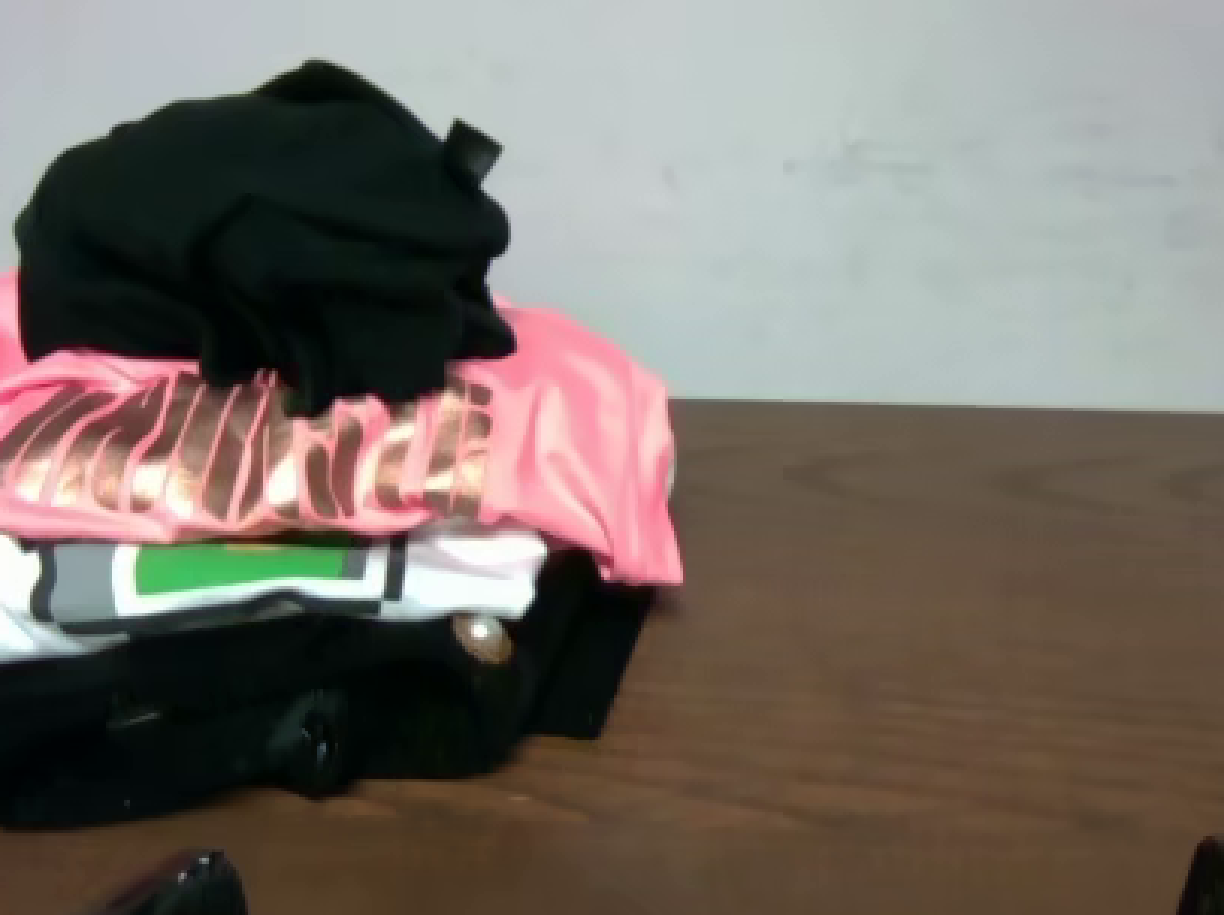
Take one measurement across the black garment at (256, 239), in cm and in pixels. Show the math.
Actual span ≈ 15.9 cm
Opposite edges: (23, 252), (505, 227)
Apparent span = √((505 − 23)² + (252 − 227)²) = 483 px
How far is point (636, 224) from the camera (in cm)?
56.6
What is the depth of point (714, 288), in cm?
58.4
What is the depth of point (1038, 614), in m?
0.430
